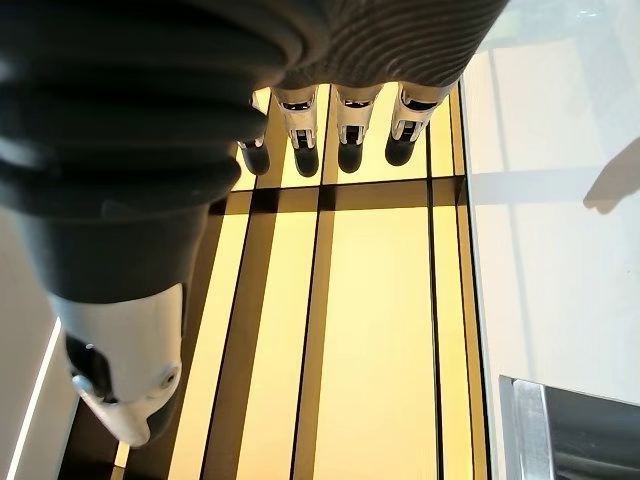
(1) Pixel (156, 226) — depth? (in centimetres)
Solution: Around 5.5 cm.
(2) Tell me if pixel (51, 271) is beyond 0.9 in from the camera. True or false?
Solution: True
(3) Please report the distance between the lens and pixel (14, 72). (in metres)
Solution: I'd estimate 0.041 m.
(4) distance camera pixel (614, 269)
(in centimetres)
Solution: Estimated at 45.8 cm.
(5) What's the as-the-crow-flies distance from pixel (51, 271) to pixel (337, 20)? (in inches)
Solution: 2.8 in or so.
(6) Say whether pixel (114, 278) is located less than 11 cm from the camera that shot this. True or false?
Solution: True
